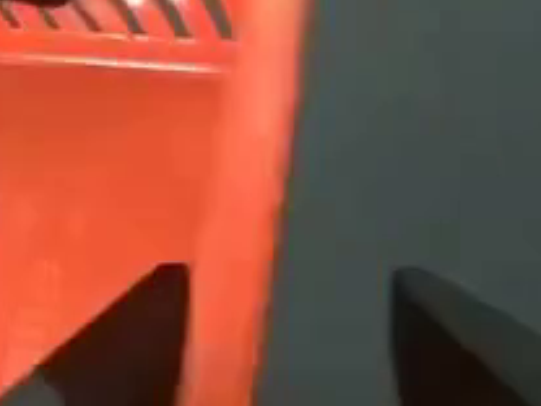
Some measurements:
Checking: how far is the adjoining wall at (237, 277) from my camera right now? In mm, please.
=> about 74 millimetres
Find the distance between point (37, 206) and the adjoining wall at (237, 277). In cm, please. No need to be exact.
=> about 9 centimetres
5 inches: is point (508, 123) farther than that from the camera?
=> yes
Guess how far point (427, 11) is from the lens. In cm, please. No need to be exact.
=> about 30 centimetres
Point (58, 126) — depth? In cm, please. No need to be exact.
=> about 16 centimetres
